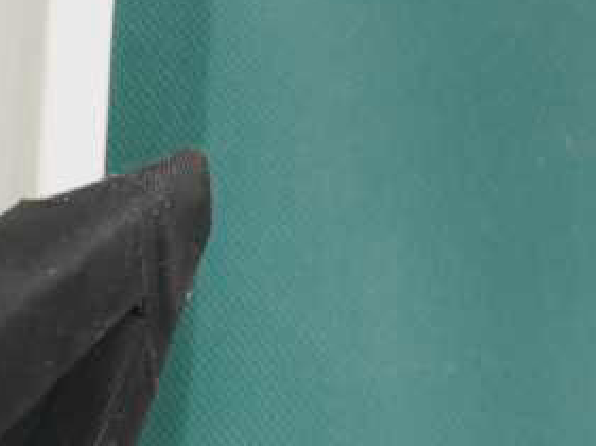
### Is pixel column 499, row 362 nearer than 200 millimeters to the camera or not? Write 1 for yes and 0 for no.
0

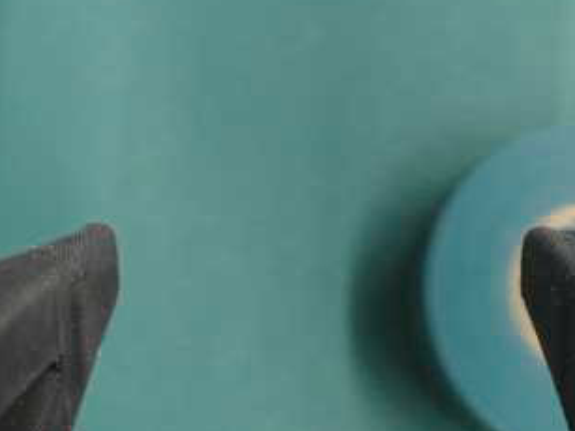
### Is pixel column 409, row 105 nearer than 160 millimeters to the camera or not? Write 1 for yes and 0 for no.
0

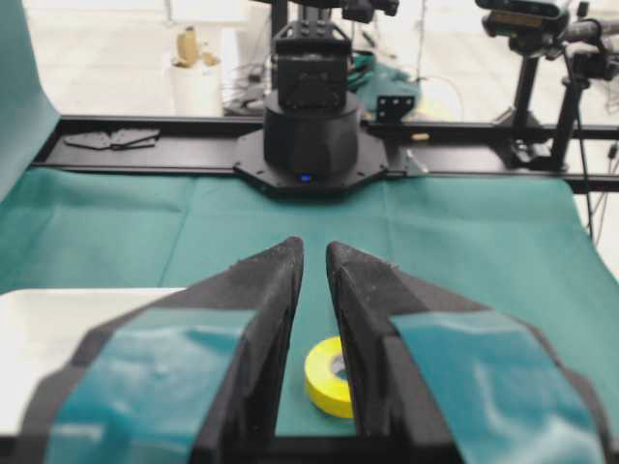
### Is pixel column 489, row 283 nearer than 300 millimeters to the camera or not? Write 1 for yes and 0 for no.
0

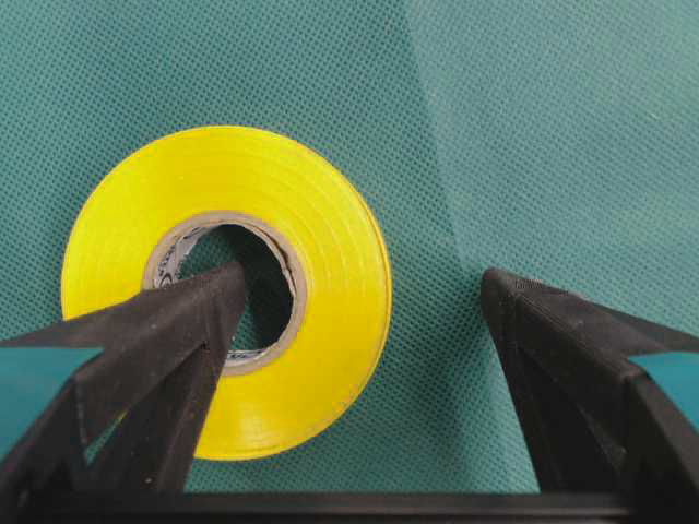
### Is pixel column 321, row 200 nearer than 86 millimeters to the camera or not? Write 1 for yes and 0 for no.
0

